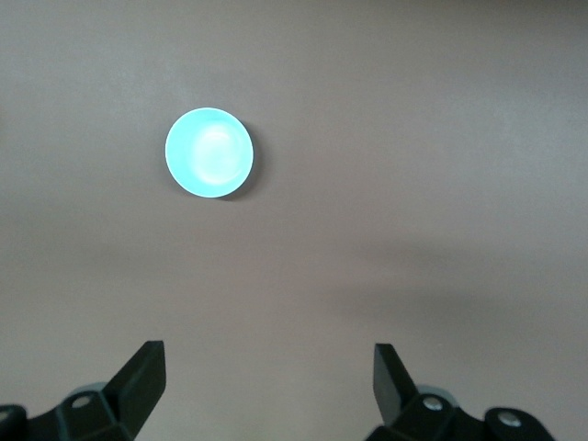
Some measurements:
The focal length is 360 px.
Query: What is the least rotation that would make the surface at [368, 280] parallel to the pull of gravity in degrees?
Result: 90
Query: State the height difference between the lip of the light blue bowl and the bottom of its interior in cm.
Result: 3
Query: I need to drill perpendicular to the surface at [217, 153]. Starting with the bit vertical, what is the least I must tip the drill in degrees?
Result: 1
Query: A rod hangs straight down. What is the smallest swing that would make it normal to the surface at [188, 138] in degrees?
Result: 38
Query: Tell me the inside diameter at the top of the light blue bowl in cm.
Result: 11
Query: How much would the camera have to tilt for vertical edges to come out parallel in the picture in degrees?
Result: 79
